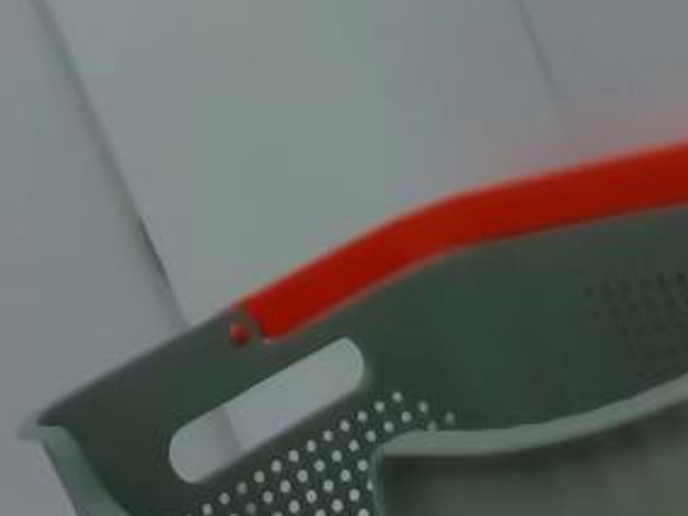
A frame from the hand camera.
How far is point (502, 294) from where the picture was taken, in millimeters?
Looks like 695 millimeters.
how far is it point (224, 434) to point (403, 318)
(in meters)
I get 0.348 meters.
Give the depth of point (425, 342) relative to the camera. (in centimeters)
It's 70.9 centimeters away.
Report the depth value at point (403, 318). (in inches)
Around 27.7 inches.
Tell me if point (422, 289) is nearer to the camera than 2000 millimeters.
Yes
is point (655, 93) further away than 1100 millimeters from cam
No
